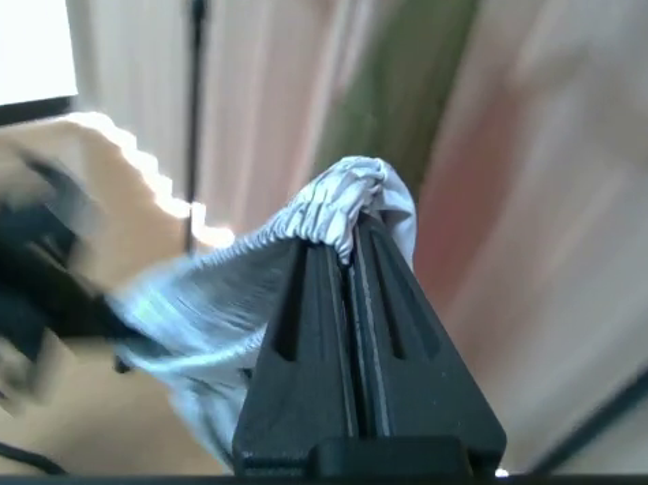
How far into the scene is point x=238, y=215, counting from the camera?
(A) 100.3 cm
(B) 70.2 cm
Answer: A
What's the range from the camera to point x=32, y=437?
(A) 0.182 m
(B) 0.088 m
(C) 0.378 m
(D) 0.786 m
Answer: D
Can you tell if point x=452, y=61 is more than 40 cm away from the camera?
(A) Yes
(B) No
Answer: A
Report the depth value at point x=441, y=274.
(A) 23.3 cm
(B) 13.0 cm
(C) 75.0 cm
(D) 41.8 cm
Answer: C
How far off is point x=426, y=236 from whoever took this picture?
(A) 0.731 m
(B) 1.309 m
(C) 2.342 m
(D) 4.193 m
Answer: A
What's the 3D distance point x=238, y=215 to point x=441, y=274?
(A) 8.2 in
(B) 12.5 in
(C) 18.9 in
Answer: C
